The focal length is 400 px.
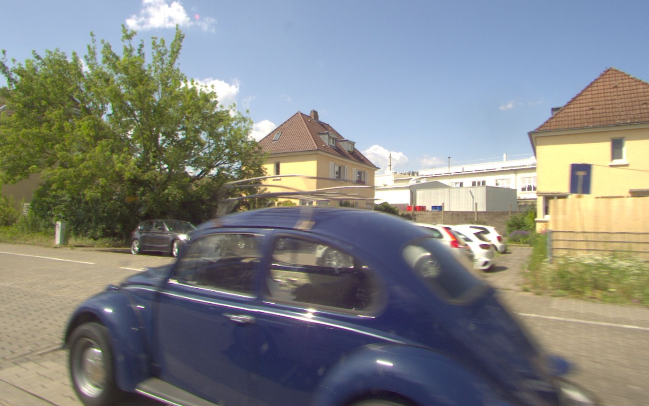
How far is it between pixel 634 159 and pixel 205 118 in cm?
2177

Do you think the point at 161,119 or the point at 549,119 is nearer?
the point at 161,119

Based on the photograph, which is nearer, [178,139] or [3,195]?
[178,139]

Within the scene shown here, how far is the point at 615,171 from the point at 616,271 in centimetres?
1702

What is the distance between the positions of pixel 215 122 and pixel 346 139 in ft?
70.3

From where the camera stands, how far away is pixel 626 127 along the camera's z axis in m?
20.9

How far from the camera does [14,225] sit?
19831 mm

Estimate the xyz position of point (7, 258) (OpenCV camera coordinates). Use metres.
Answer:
(-9.11, 1.52, 11.37)

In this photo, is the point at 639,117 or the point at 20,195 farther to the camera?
the point at 20,195

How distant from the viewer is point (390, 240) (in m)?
2.15

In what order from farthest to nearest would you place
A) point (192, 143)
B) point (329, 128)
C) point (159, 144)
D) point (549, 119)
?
point (329, 128), point (549, 119), point (159, 144), point (192, 143)

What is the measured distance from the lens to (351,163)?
117 feet

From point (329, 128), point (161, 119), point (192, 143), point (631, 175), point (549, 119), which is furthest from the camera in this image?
point (329, 128)

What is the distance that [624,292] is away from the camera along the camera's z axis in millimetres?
6491

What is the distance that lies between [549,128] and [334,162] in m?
15.8

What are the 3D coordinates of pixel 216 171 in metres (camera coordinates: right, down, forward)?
(-5.68, -1.61, 20.85)

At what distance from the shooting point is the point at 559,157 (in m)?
22.6

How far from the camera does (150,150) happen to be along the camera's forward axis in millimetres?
20643

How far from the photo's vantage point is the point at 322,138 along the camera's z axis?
34.1 meters

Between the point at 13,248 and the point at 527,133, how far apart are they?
25156mm

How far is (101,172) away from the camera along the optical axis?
15869mm

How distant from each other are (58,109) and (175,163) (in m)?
6.01

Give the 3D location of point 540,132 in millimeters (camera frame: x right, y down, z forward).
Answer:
(12346, -3892, 22774)
